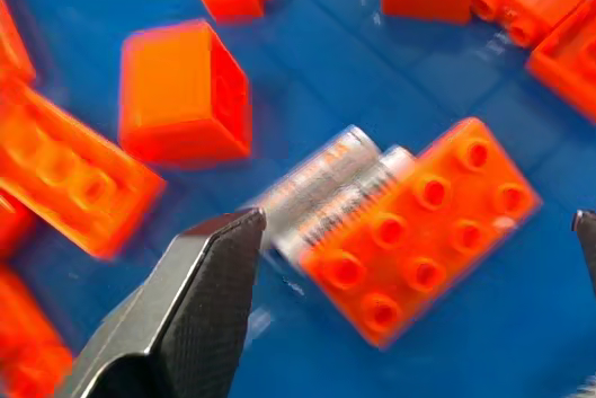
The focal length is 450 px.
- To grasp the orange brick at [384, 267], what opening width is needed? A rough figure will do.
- Around 0.03 m across.
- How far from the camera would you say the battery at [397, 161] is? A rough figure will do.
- Its depth is about 0.13 m.
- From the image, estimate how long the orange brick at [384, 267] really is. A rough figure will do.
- Around 0.06 m long.
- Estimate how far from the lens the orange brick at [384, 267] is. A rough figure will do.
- Its depth is about 0.12 m.
